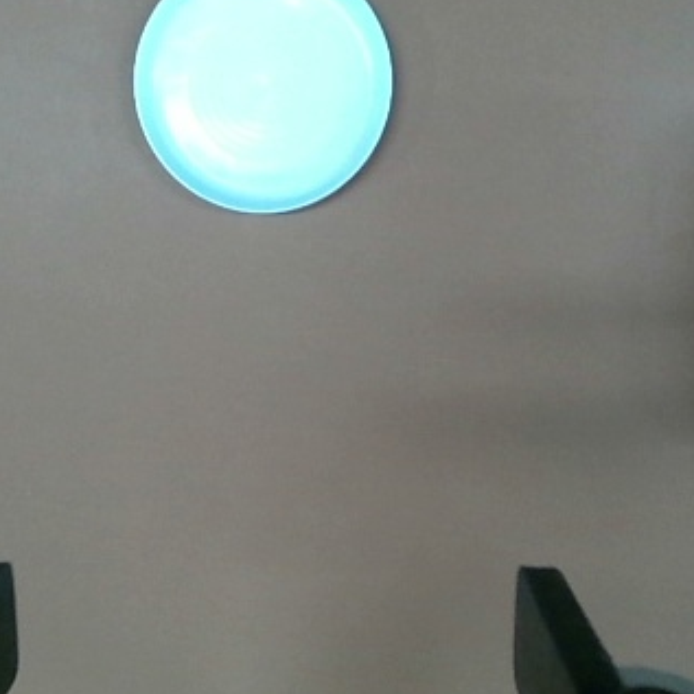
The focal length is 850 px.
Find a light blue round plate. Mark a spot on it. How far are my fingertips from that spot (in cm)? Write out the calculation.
Where the fingertips would meet: pixel (264, 614), depth ≈ 16.4 cm
Light blue round plate: pixel (263, 66), depth ≈ 61.6 cm
Ahead = object depth - fingertip depth = 61.6 - 16.4 = 45.2 cm
Right of the fingertips ≈ -2.9 cm
Down from the fingertips ≈ -22.7 cm
Distance = sqrt(ahead^2 + right^2 + down^2) = sqrt(45.2^2 + (-2.9)^2 + (-22.7)^2) = 50.7 cm
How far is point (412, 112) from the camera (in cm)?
62.5
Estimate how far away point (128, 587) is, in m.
0.67
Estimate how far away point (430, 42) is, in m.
0.62
